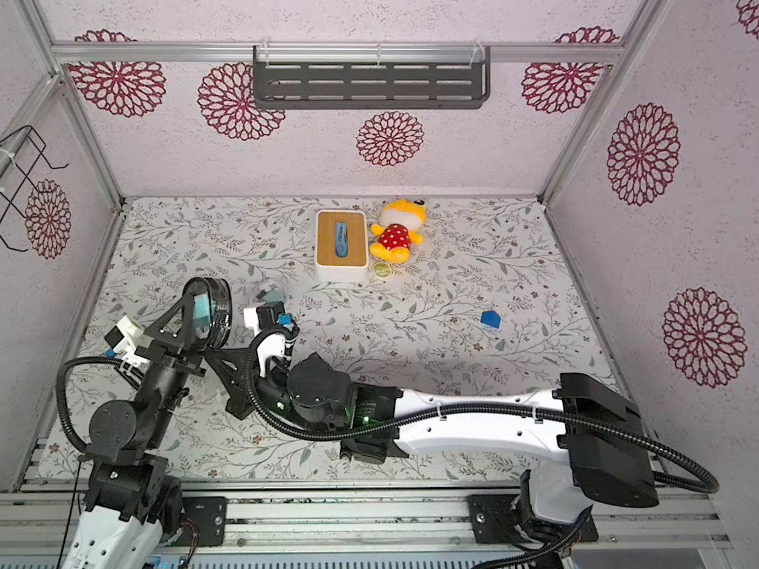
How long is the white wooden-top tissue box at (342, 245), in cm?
19.1
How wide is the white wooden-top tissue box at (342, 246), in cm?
12.8
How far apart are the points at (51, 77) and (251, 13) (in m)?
0.441
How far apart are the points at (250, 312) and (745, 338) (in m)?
0.780
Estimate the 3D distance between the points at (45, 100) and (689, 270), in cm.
125.9
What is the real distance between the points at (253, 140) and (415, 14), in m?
0.466
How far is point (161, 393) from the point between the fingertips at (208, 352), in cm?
8.1
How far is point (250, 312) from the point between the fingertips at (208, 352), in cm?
11.3
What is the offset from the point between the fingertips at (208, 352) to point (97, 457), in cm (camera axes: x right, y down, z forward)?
-9.8, 8.9, -13.0
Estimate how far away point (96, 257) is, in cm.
117.7
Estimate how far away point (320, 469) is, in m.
0.810
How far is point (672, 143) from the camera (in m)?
0.859
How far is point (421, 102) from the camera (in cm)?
95.2
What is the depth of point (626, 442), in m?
0.462
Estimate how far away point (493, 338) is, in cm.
97.7
